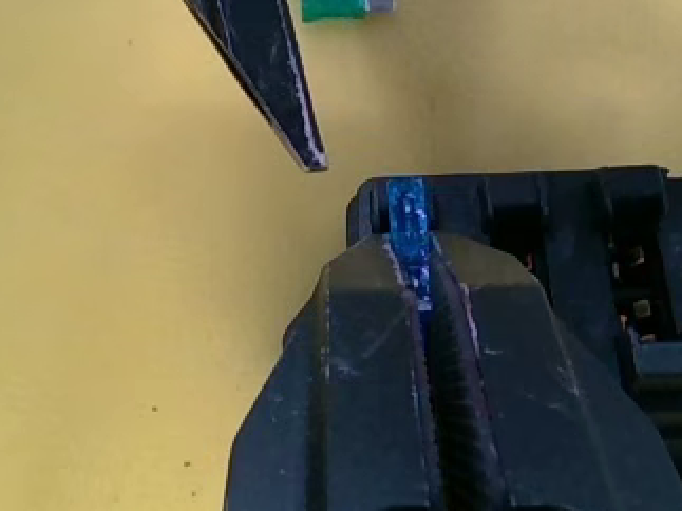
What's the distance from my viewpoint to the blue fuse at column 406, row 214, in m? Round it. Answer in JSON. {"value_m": 0.11}
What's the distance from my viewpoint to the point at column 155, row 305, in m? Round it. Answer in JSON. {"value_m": 0.14}
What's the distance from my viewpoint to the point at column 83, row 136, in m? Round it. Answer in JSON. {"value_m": 0.16}
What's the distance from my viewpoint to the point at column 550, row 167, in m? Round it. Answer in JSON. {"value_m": 0.16}
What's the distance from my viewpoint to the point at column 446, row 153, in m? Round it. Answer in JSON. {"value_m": 0.16}
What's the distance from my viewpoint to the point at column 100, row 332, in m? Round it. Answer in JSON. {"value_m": 0.14}
